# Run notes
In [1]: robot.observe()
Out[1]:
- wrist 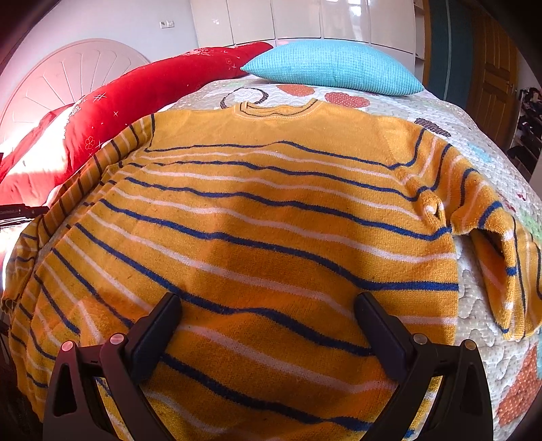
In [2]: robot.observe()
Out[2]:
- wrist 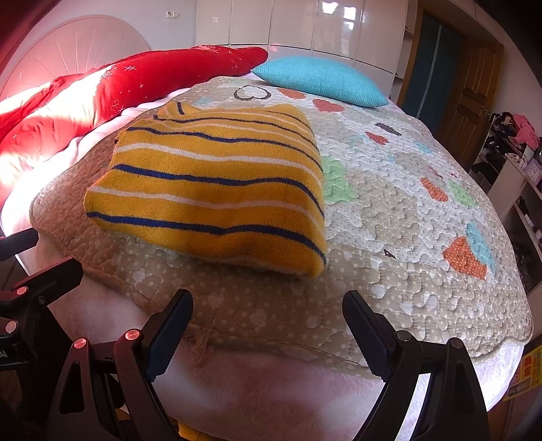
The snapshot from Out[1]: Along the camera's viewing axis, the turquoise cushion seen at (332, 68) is 34.4cm out.
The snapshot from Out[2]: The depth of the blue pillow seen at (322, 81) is 49.4cm.
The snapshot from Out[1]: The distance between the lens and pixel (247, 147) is 21.2cm.
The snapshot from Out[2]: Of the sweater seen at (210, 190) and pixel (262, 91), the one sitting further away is pixel (262, 91).
